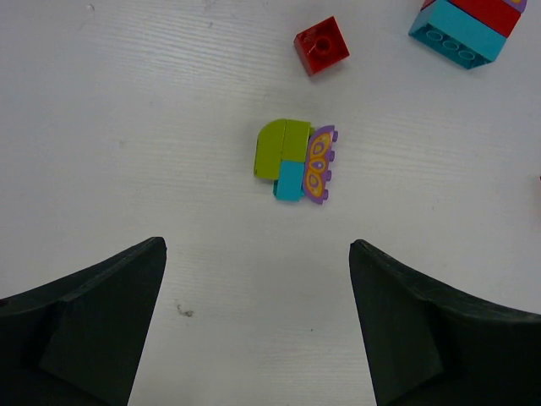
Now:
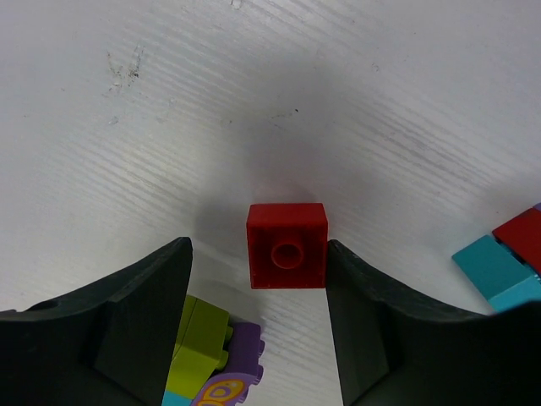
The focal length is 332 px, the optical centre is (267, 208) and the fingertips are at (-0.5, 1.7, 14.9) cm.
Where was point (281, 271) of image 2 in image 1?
[323, 56]
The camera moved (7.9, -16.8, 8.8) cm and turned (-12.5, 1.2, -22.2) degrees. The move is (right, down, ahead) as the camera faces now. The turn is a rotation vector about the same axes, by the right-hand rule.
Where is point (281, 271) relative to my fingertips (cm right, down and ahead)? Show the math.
In image 1: (323, 56)
Lens distortion: small
With the camera's turn undone = (323, 56) rotated by (12.5, -1.2, 22.2) degrees = (397, -2)
Parallax in y = -2 - 271 = -273 px
Pixels from centre = -2 - 208 = -210 px
Depth = (focal length × move down - pixels from centre × move ahead) / parallax = (332 × (-16.8) - (-210) × 8.8) / (-273) = (-5577.6 - (-1848)) / (-273) = -3729.6 / (-273) = 13.7 cm
Right of the camera = (x - centre x) × depth / focal length = (281 - 267) × 13.7 / 332 = 0.6 cm
Down from the camera = (y - centre y) × depth / focal length = (271 - 208) × 13.7 / 332 = 2.6 cm
Offset = (right, down, depth) - fingertips = (0.6, 2.6, 13.7) - (-0.5, 1.7, 14.9) = (1.1, 0.9, -1.2) cm
Between the fingers? yes
